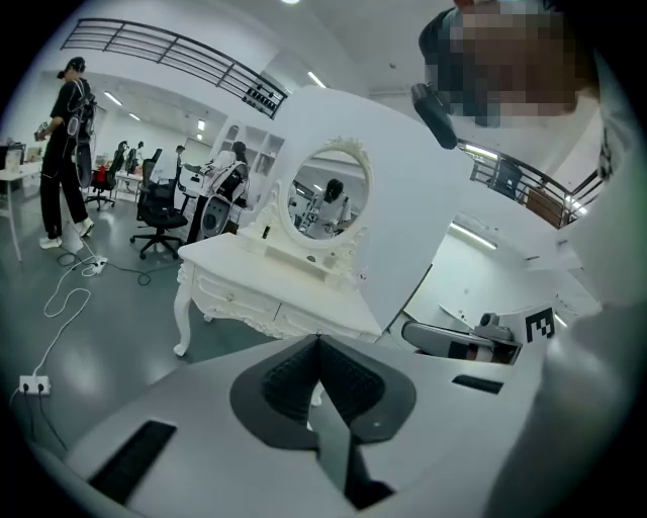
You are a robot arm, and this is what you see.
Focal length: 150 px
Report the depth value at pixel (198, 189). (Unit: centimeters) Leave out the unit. 139.3
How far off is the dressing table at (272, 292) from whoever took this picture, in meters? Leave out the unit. 0.582
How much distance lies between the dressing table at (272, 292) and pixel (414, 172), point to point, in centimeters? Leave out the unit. 126.1
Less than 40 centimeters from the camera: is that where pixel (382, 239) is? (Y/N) N
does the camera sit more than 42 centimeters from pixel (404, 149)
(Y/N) Y
